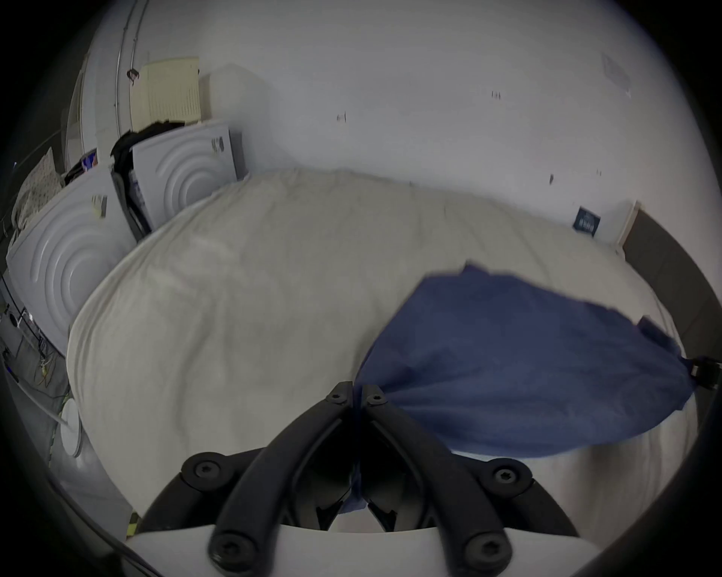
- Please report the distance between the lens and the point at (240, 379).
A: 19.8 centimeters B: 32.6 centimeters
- A: 19.8 centimeters
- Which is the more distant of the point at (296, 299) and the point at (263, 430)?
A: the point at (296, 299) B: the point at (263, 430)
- A: the point at (296, 299)
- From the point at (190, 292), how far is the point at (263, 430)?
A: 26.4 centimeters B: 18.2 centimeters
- A: 26.4 centimeters
